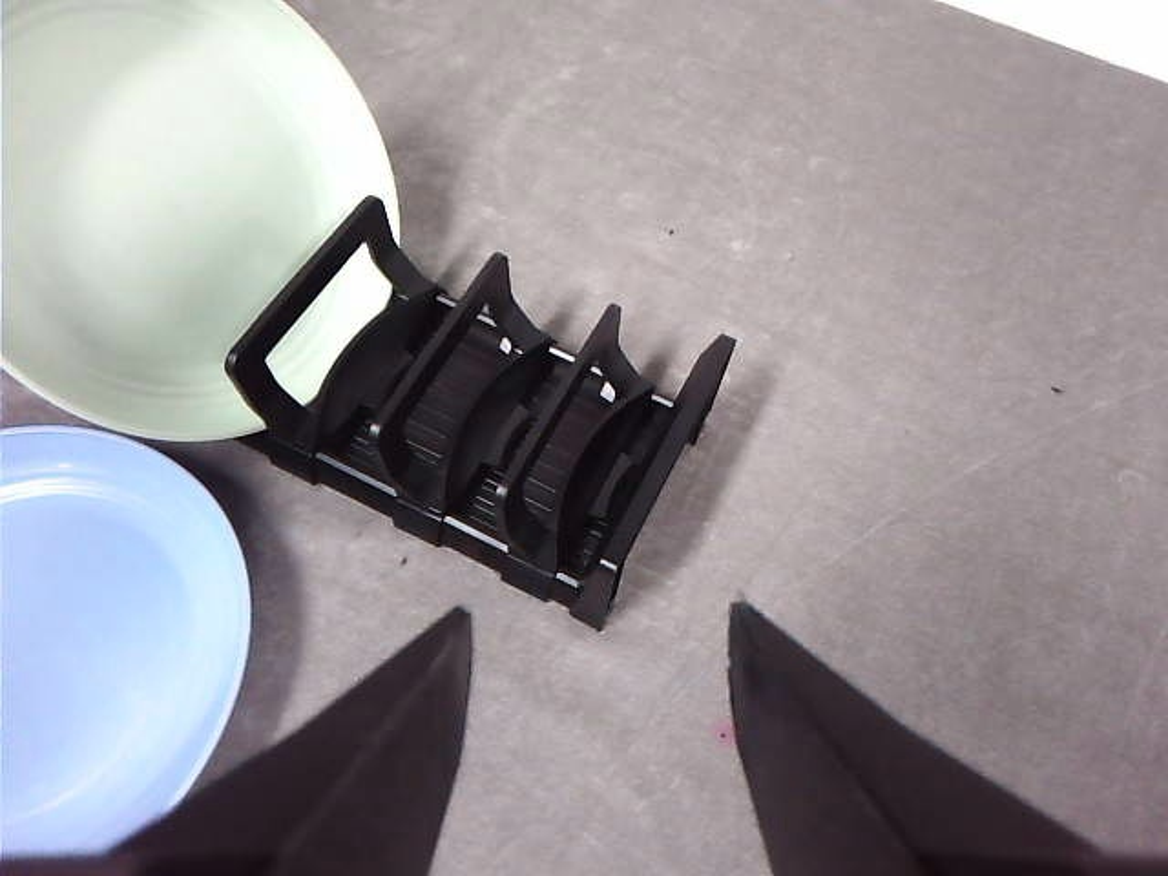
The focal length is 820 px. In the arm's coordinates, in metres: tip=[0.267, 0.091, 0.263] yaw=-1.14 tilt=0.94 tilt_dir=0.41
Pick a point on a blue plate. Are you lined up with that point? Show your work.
Blue plate: at (128, 603)
Spot straight below the gripper: (580, 839)
Offset right in the image ≈ -0.191 m
Offset up in the image ≈ 0.085 m
Image right, in the arm's axes = (cos(yaw), sin(yaw)) = (cos(-1.14), sin(-1.14)) = (0.418, -0.909)
Image up, in the arm's axes = (-sin(yaw), cos(yaw)) = (0.909, 0.418)
Move = offset right × image right + offset up × image up = -0.191 × (0.418, -0.909) + 0.085 × (0.909, 0.418) = (-0.003, 0.209) m
Goal = tip + move = (0.267, 0.091) + (-0.003, 0.209) = (0.264, 0.300) m
Length of the move = √((-0.003)² + 0.209²) = 0.209 m
Lined up (within 0.02 m)? 0.209 ≥ 0.02, so no
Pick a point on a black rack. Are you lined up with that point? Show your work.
Black rack: at (570, 455)
Spot straight below the gripper: (580, 839)
Offset right in the image ≈ -0.007 m
Offset up in the image ≈ 0.157 m
Image right, in the arm's axes = (cos(yaw), sin(yaw)) = (cos(-1.14), sin(-1.14)) = (0.418, -0.909)
Image up, in the arm's axes = (-sin(yaw), cos(yaw)) = (0.909, 0.418)
Move = offset right × image right + offset up × image up = -0.007 × (0.418, -0.909) + 0.157 × (0.909, 0.418) = (0.140, 0.072) m
Goal = tip + move = (0.267, 0.091) + (0.140, 0.072) = (0.407, 0.163) m
Length of the move = √(0.140² + 0.072²) = 0.157 m
Lined up (within 0.02 m)? 0.157 ≥ 0.02, so no
